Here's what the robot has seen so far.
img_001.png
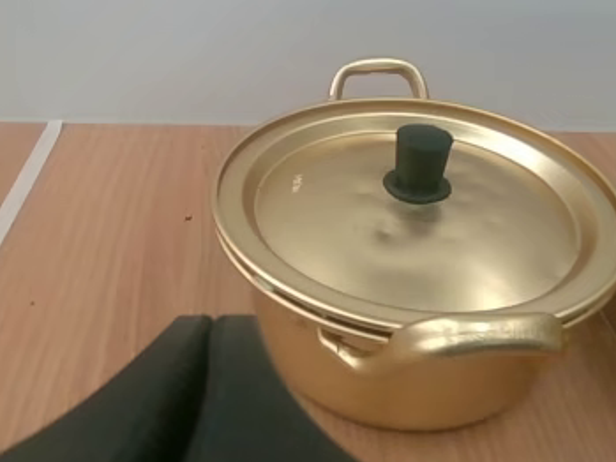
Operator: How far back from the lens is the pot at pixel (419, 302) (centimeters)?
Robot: 23.9
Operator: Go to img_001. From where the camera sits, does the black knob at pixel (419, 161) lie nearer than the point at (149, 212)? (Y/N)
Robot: Y
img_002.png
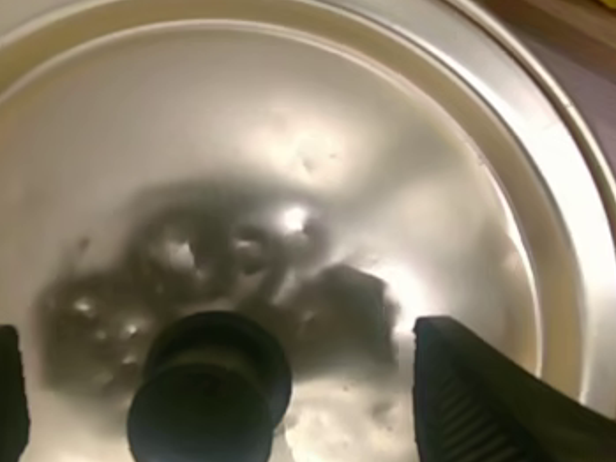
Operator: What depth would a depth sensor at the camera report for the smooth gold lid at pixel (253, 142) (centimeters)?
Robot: 13.0
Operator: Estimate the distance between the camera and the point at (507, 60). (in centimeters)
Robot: 12.7
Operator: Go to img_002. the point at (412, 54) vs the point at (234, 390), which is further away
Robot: point at (412, 54)
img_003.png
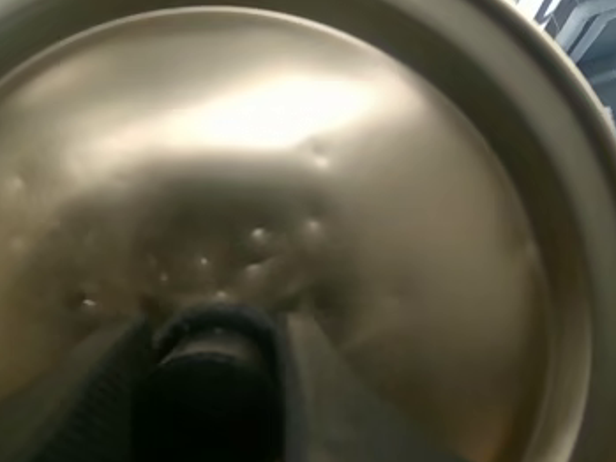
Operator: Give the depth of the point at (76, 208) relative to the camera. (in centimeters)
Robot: 13.7
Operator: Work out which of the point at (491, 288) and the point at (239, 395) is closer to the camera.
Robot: point at (239, 395)
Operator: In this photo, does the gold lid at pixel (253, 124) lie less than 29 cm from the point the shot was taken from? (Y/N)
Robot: Y
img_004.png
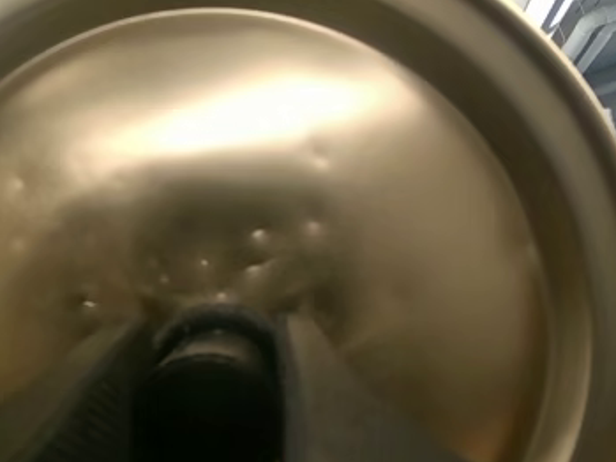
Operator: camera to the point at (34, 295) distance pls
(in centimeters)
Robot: 13.9
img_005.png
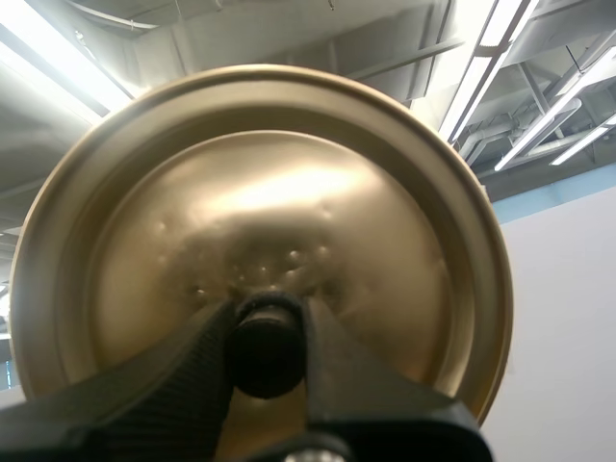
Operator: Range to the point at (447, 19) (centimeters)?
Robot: 231.0
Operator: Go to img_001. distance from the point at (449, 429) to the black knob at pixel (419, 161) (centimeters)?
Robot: 10.9
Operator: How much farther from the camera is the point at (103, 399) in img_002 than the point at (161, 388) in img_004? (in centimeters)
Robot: 2.2
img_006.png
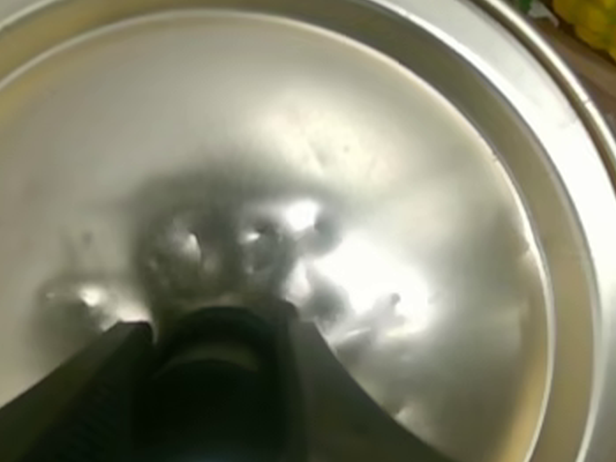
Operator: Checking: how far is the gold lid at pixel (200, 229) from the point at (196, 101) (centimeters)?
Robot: 2.6
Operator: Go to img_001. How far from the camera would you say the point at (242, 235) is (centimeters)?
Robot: 26.4
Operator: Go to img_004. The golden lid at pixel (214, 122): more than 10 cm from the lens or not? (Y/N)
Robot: Y
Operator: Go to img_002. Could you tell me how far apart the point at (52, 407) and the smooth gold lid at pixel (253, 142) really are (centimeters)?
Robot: 6.5
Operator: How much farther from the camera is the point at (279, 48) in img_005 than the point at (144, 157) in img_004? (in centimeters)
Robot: 212.5
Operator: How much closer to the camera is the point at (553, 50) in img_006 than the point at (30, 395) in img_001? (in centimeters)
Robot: 16.0
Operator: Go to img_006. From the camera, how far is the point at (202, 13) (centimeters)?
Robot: 13.2
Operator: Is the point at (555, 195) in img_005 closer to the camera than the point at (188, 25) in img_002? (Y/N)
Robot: N
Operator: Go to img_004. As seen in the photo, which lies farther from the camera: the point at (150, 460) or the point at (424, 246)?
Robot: point at (424, 246)
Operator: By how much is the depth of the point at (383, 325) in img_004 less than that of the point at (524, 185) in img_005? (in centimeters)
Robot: 437.3
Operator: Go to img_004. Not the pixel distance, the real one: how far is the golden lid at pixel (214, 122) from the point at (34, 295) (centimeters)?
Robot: 5.1
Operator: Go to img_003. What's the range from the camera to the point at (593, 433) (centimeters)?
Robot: 14.6
